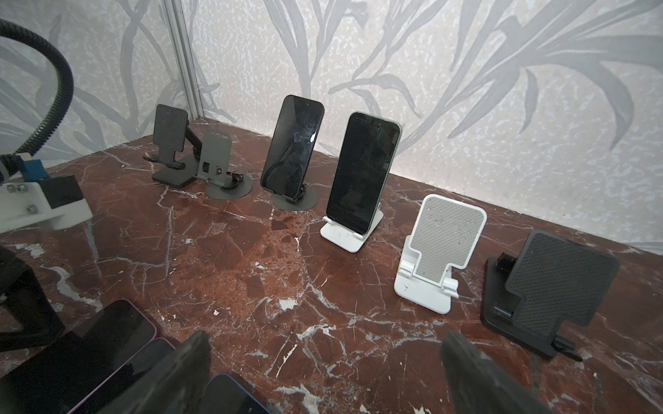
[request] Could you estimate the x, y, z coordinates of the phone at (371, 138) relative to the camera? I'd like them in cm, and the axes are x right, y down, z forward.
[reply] [6.0, -8.3, 29.6]
